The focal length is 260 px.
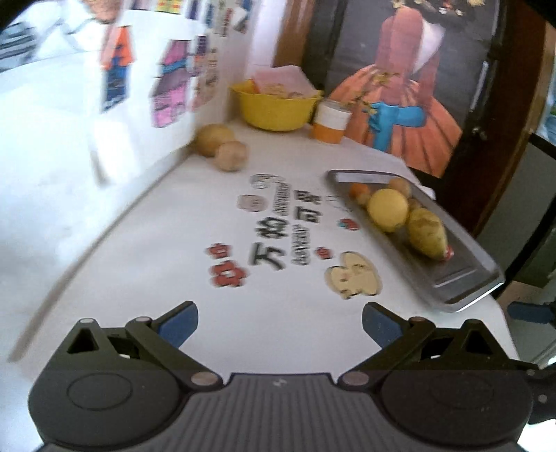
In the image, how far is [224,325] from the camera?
0.182 metres

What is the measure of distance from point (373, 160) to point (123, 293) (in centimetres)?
58.6

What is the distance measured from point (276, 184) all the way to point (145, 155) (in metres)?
0.192

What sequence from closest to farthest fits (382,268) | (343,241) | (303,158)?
1. (382,268)
2. (343,241)
3. (303,158)

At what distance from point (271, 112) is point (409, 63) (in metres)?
0.632

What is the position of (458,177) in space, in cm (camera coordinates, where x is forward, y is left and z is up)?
(91.2, -79.2, 27.8)

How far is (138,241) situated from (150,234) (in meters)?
0.016

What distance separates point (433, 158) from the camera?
0.896 metres

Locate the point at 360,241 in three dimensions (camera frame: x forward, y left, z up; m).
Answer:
(0.304, -0.099, -0.001)

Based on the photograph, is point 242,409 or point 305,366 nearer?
point 242,409

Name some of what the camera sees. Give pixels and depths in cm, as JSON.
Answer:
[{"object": "round yellow fruit", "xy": [387, 209], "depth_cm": 30.6}, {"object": "yellow-green mango", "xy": [426, 235], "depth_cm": 28.2}, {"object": "orange-and-white cup", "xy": [332, 122], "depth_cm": 54.5}, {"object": "tablecloth", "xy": [264, 229], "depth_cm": 28.1}, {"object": "metal tray", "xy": [462, 296], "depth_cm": 24.9}, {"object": "yellow bowl", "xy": [275, 108], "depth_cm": 49.7}]

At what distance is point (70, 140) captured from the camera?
0.137m

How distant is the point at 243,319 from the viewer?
190mm

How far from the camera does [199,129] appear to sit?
383mm

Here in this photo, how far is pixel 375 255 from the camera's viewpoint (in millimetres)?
289

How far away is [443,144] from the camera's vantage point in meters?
0.850

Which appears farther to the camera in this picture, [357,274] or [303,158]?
[303,158]

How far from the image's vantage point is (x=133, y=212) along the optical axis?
0.834 feet
